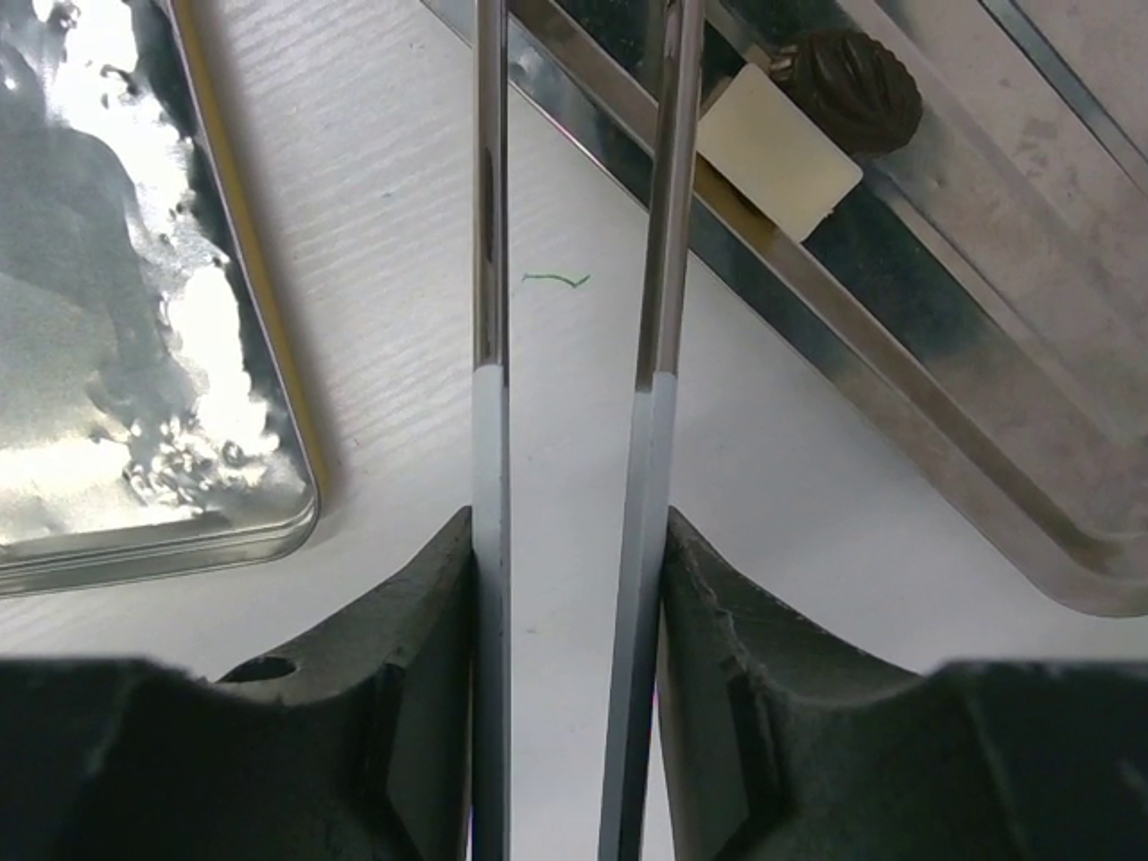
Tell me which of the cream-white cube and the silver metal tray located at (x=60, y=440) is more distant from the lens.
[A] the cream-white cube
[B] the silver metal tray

B

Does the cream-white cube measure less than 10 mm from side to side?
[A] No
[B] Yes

A

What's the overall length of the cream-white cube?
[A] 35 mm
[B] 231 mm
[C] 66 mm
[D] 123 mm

A

